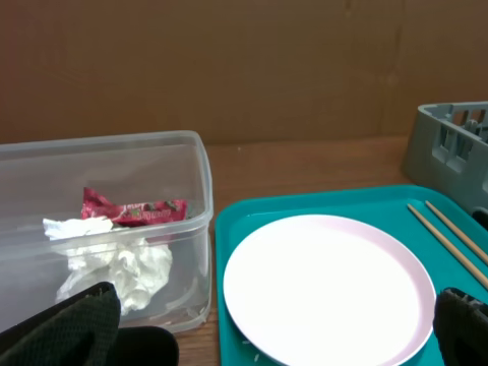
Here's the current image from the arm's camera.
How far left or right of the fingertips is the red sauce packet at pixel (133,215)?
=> left: 15.0 centimeters
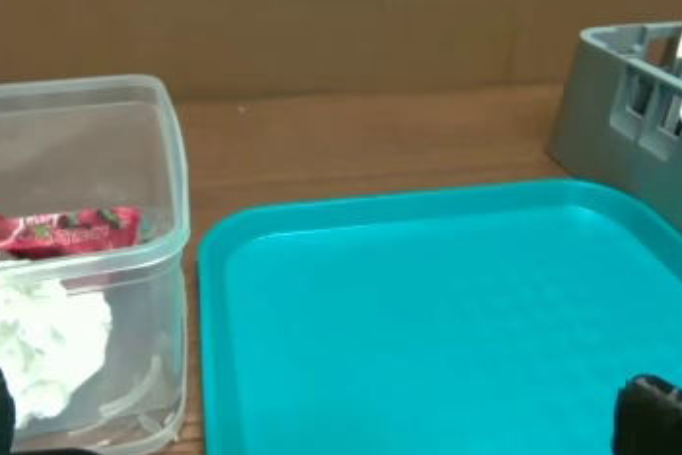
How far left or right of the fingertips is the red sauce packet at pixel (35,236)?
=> left: 15.2 centimeters
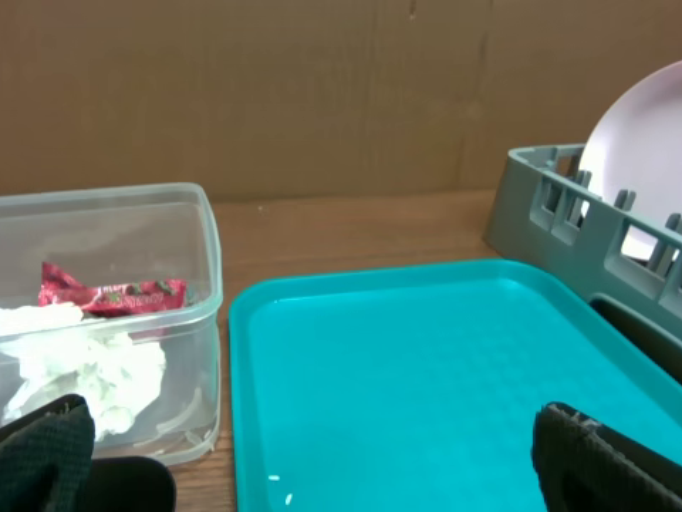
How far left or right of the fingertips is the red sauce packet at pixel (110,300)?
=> left: 15.2 centimeters
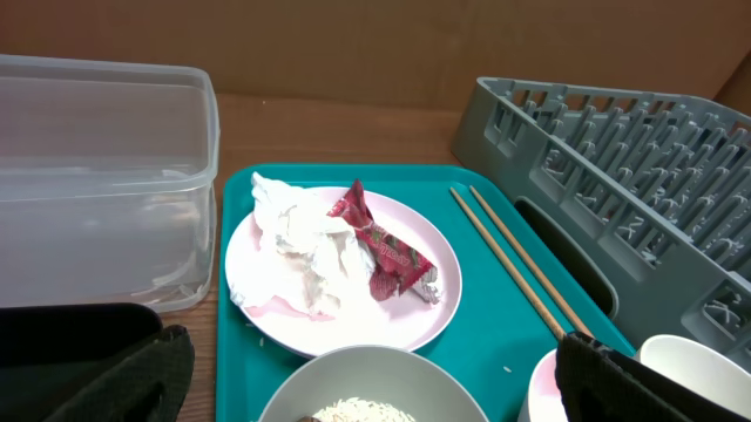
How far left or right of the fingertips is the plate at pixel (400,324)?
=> right: 1.8 centimeters
